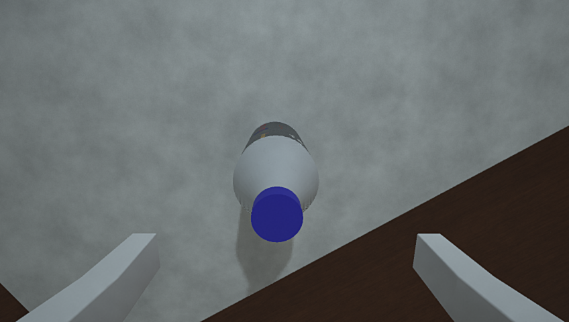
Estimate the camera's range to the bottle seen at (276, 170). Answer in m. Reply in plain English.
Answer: It's roughly 0.187 m from the lens.
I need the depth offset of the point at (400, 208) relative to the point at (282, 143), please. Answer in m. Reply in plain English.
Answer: 0.189 m farther.
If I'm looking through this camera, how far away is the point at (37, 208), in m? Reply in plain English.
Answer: Depth: 0.379 m.
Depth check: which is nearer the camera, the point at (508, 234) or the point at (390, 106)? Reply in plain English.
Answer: The nearer one is the point at (390, 106).
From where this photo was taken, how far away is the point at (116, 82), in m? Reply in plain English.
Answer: About 0.344 m.
